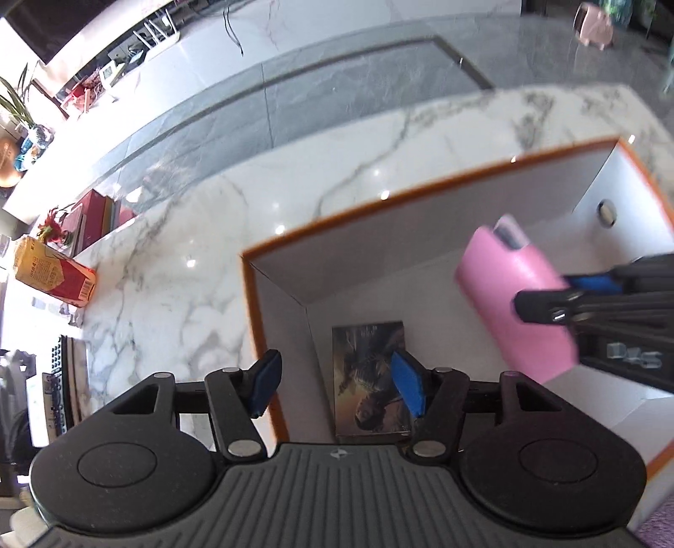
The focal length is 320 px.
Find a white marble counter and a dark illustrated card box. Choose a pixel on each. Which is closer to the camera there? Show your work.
White marble counter: pixel (189, 261), depth ≈ 27.6 cm
Dark illustrated card box: pixel (371, 379), depth ≈ 19.3 cm
Compare the depths: 19.3 < 27.6
Answer: dark illustrated card box
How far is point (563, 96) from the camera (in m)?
0.237
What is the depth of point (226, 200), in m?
0.285
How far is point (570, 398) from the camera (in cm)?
17.4
